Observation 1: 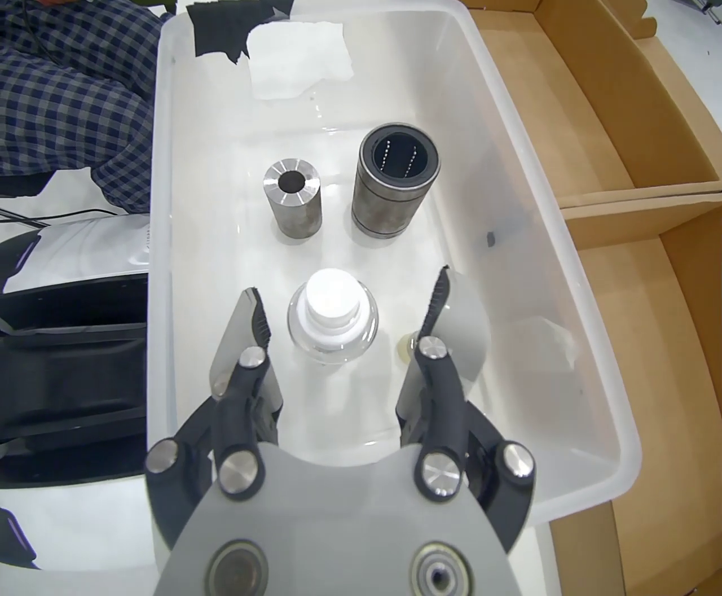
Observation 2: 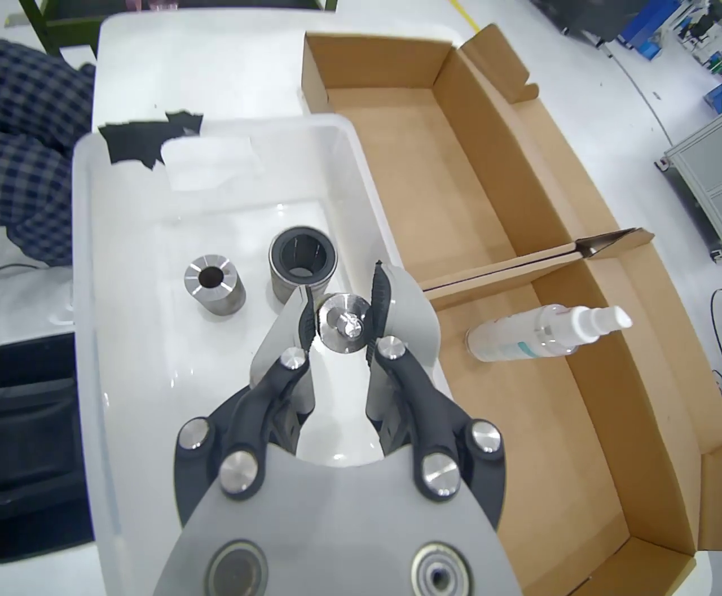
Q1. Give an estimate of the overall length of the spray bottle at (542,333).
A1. 13.9 cm

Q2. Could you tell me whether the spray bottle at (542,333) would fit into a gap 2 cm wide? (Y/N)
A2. N

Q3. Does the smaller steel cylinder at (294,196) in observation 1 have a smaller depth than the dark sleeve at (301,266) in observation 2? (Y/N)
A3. Y

